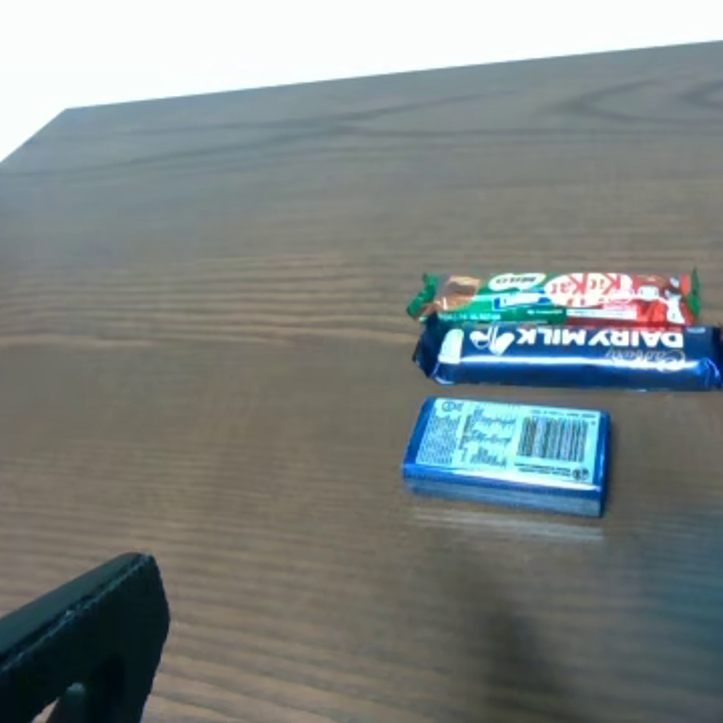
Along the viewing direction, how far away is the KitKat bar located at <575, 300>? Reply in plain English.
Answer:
Depth: 31.0 centimetres.
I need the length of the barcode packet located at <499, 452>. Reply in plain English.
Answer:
7.5 centimetres or so.
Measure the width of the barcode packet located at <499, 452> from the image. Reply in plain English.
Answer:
Just about 4.0 centimetres.
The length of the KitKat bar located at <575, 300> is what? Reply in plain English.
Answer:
It comes to about 13.8 centimetres.
